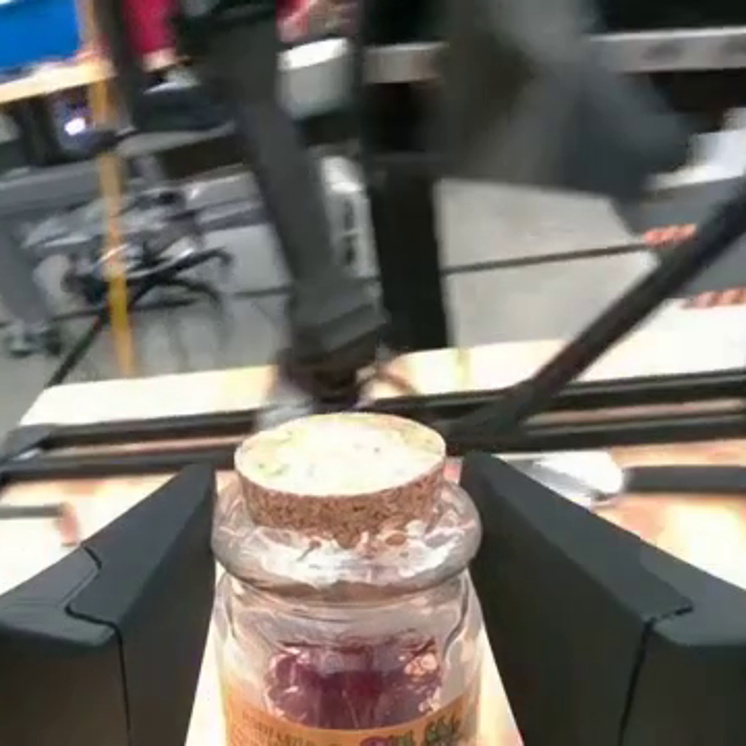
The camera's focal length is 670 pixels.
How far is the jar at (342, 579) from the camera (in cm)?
9.0
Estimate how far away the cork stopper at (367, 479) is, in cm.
8.7
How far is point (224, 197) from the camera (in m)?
2.348
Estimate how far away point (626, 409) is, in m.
0.597
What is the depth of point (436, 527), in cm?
8.6
